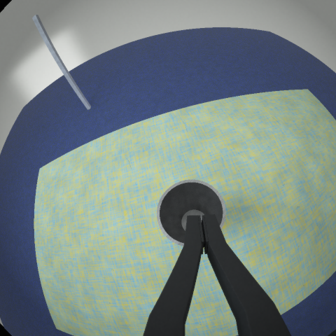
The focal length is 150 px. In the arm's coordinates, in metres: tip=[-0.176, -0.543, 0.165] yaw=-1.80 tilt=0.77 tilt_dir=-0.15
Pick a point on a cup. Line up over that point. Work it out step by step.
Cup: at (187, 204)
Where the gripper would land, going straight down: (199, 229)
Offset right in the picture: about -0.015 m
Offset up in the picture: about 0.035 m
Picture right, in the arm's axes = (cos(yaw), sin(yaw)) = (cos(-1.80), sin(-1.80)) = (-0.227, -0.974)
Picture up, in the arm's axes = (-sin(yaw), cos(yaw)) = (0.974, -0.227)
Move = offset right * picture right + offset up * picture up = -0.015 * (-0.227, -0.974) + 0.035 * (0.974, -0.227) = (0.037, 0.007) m
Target = tip + move = (-0.176, -0.543) + (0.037, 0.007) = (-0.139, -0.536) m
Distance to move = sqrt(0.037^2 + 0.007^2) = 0.038 m
Lined up before the move (within 0.02 m)? 0.038 >= 0.02, so no
